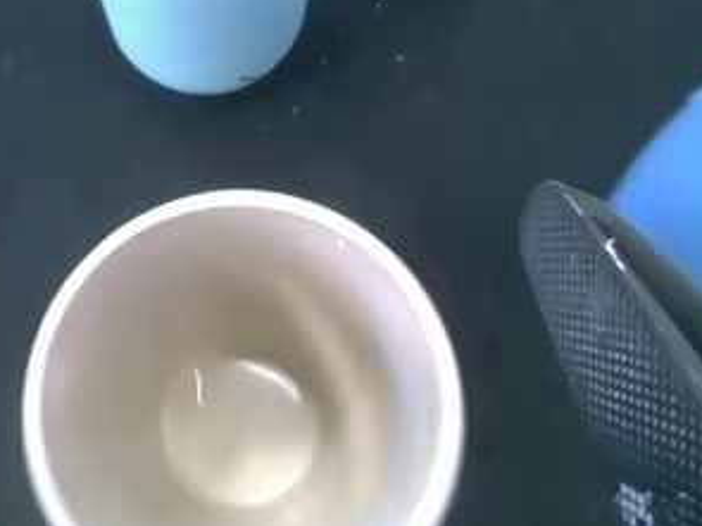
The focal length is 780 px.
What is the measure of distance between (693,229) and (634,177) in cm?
3.3

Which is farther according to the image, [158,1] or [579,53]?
[579,53]

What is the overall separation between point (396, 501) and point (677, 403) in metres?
0.078

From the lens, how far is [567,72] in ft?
0.925

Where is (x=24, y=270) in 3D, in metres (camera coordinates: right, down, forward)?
(-0.102, 0.003, 0.230)

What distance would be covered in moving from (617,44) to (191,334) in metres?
0.184

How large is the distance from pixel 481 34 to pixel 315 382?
0.462 ft

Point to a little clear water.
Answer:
(241,439)

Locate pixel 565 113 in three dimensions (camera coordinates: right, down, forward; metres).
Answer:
(0.070, -0.051, 0.278)

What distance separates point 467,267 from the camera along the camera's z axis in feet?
0.851

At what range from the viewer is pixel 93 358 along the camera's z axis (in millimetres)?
162

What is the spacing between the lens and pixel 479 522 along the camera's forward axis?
0.790ft

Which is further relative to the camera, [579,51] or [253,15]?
[579,51]

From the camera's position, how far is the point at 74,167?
23.9 cm

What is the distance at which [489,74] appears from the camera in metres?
0.278

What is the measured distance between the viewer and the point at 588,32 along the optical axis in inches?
11.32

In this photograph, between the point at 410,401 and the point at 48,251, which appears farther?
the point at 48,251

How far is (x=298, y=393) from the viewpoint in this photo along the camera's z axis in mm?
225
